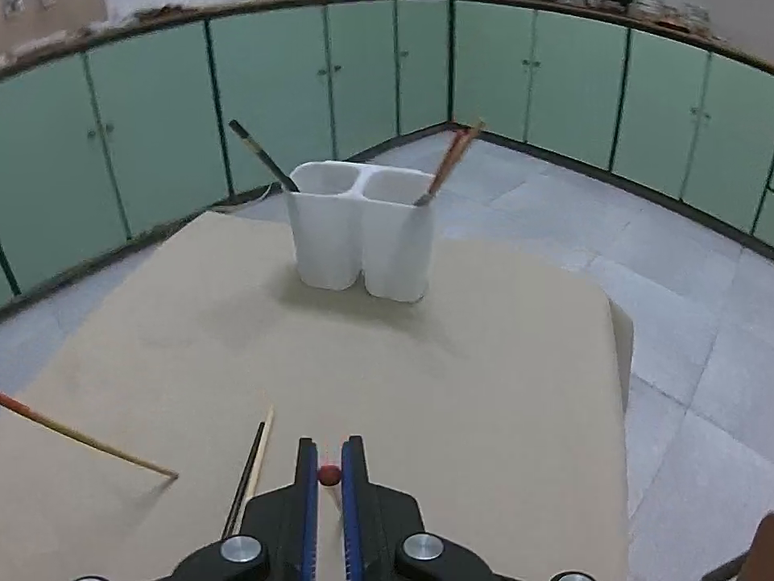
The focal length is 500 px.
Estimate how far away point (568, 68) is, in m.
1.833
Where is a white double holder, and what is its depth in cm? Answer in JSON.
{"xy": [357, 217], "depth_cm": 47.4}
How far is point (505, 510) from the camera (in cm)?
33.2
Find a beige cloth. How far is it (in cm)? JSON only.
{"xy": [482, 396], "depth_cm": 41.8}
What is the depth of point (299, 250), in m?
0.534
